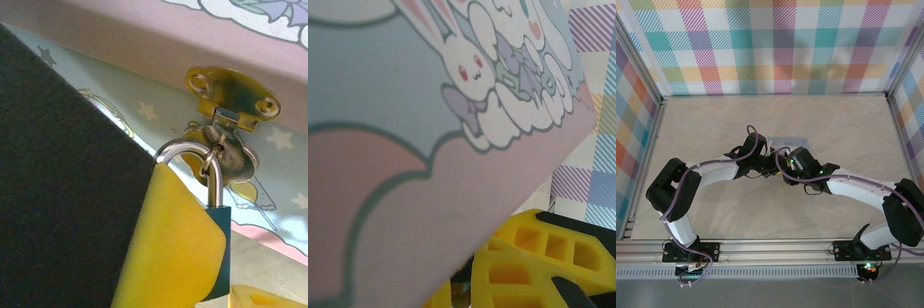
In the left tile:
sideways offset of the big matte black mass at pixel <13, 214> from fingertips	left by 2.4 centimetres
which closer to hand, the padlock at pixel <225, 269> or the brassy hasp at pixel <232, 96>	the padlock
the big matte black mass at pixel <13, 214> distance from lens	4.3 centimetres
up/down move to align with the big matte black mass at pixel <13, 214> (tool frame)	up by 5.0 centimetres
